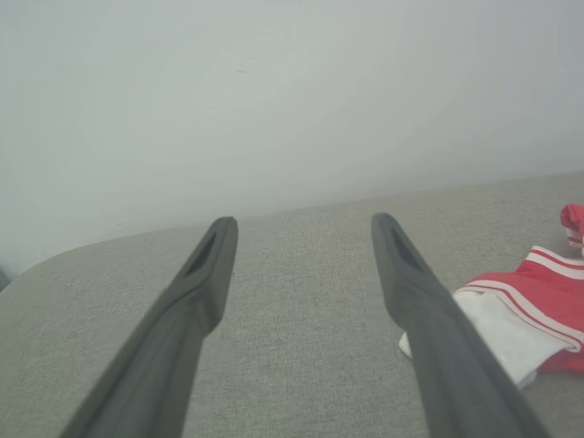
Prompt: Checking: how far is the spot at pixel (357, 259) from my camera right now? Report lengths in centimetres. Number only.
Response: 32.6

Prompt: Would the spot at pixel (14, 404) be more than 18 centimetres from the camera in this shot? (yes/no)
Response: Yes

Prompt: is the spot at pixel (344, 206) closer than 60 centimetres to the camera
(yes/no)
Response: Yes

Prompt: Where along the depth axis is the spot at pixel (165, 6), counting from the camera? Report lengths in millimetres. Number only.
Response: 467

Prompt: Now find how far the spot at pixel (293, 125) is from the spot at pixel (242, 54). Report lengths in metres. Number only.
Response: 0.130

